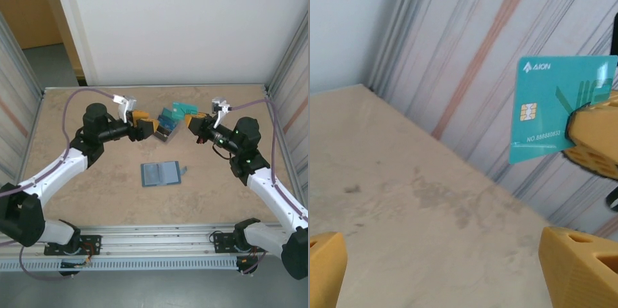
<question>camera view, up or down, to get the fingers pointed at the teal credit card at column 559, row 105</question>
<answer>up</answer>
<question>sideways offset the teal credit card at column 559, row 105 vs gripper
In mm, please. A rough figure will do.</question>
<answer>65 mm right</answer>
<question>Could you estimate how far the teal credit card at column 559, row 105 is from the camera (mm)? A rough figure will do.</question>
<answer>144 mm</answer>
